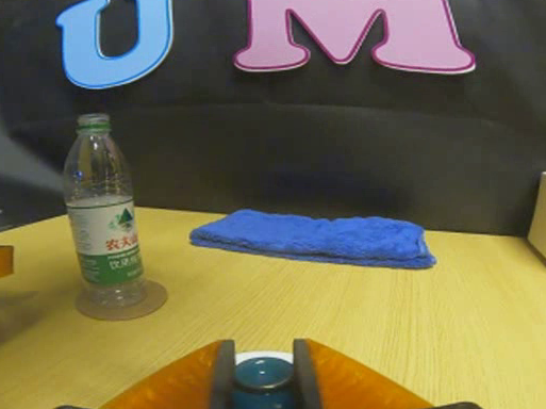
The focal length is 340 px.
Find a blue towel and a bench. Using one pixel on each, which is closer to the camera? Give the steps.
Blue towel: pixel (314, 239), depth ≈ 49.4 cm
Bench: pixel (483, 331), depth ≈ 25.3 cm
Depths: 25.3 < 49.4
Closer: bench
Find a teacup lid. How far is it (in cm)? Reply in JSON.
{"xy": [262, 401], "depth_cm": 10.8}
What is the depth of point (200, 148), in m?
0.648
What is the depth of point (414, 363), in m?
0.225
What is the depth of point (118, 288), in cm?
30.3
